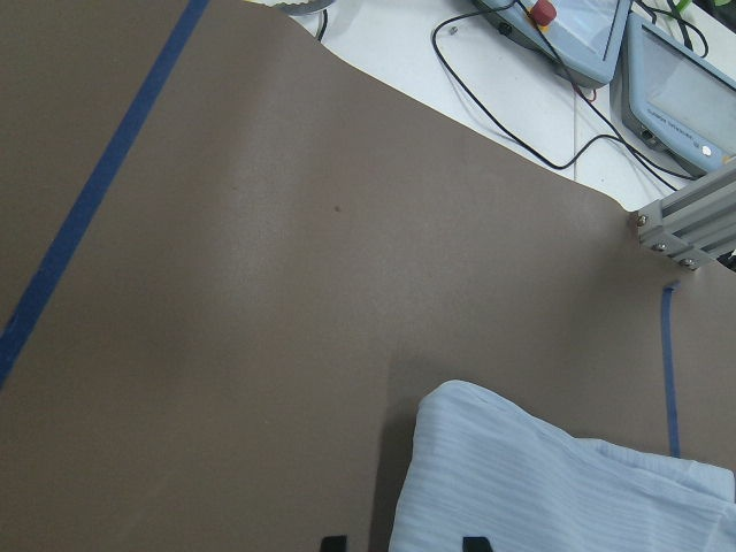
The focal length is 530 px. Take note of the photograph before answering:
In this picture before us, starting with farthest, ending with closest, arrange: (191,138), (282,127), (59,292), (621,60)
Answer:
(621,60) > (282,127) > (191,138) > (59,292)

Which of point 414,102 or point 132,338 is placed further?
point 414,102

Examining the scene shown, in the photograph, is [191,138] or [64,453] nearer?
[64,453]

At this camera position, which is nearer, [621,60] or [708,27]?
[621,60]

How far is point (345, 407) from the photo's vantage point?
279mm

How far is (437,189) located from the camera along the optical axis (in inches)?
14.41

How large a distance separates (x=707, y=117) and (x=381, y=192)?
63.7 centimetres

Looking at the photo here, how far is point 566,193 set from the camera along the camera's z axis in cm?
42.2

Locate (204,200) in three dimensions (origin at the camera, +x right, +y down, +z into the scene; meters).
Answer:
(-0.088, -0.042, 0.287)

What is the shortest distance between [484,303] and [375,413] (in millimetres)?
110

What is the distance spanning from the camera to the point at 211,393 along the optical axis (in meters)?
0.252

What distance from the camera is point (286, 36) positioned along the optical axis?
14.00 inches

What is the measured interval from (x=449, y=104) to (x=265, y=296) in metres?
0.368

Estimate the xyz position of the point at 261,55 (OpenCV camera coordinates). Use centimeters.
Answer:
(-6.8, -14.2, 34.1)

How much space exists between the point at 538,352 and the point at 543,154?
325 millimetres

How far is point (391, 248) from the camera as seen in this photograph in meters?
0.330

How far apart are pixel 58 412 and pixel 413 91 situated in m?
0.443

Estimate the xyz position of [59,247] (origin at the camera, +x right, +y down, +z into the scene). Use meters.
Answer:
(-0.143, -0.014, 0.247)

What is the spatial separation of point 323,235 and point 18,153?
15.6cm

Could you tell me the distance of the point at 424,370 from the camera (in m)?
0.309

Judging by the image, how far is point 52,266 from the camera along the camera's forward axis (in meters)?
0.242

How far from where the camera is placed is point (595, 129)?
2.180ft

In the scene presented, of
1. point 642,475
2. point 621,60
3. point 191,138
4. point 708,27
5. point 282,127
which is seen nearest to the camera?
point 191,138
